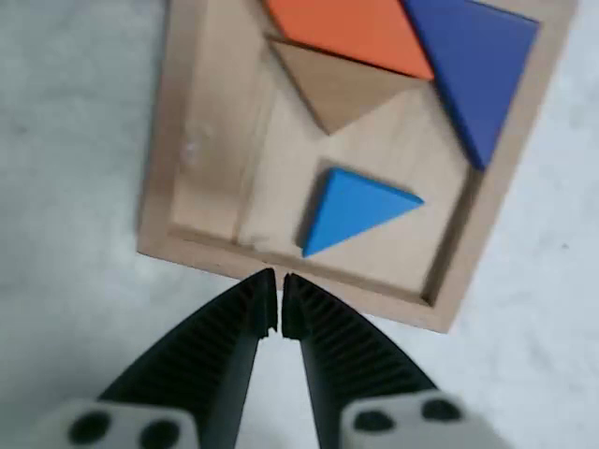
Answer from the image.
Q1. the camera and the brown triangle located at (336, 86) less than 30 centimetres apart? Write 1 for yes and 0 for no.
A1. 1

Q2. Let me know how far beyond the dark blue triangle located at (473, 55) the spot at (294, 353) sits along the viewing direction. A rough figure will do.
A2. Close to 4 centimetres.

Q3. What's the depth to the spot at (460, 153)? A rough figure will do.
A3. Around 16 centimetres.

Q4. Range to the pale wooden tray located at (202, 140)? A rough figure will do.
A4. That's 16 centimetres.

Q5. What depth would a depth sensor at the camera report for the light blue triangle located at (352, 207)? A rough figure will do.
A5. Roughly 17 centimetres.

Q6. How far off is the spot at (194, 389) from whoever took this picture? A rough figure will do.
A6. Maybe 8 centimetres.

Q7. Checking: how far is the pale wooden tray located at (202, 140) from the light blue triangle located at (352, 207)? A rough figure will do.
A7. 6 centimetres

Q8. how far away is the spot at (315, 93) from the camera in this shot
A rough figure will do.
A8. It's roughly 15 centimetres from the lens.

